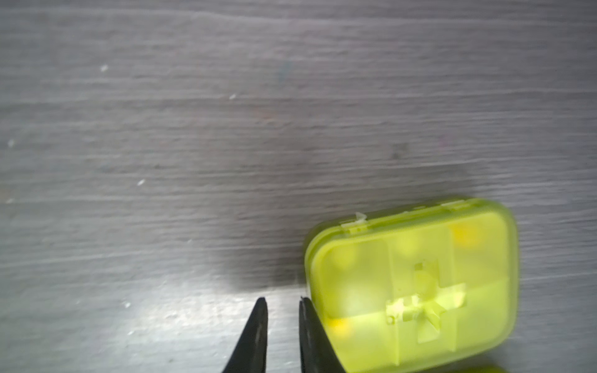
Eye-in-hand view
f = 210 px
Estimate the camera's range to pixel 531,180.

Approximately 11.1 cm

Is pixel 122,246 nearer than 20 cm to the camera or not? (Y/N)

Y

Compute the depth of pixel 121,27 in camera coordinates.

Approximately 8.8 cm

Length of the straight line joining pixel 121,27 and pixel 104,244?

Approximately 9.0 cm

Find the distance between pixel 507,97 and the camera.

Approximately 10.4 cm

Tell me the distance from the viewpoint to pixel 424,358.

Approximately 10.5 cm

How far does pixel 104,244 lie from the point of view of this shot?

Approximately 9.8 cm

What's the range from the camera to pixel 442,129?

Approximately 10.4 cm

